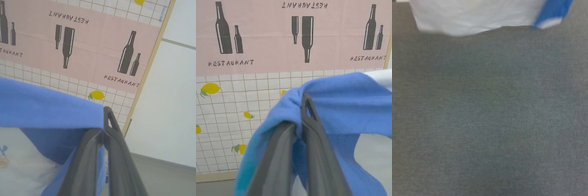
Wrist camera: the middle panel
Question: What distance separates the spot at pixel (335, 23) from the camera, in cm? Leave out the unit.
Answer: 61.1

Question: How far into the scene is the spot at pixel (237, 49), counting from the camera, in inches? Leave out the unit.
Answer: 23.3

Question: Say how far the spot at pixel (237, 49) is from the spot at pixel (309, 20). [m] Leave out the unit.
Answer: 0.308

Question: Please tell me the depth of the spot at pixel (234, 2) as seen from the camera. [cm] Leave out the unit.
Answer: 52.3

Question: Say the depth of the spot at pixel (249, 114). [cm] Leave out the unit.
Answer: 72.0

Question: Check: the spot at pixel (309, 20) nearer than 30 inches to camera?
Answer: yes

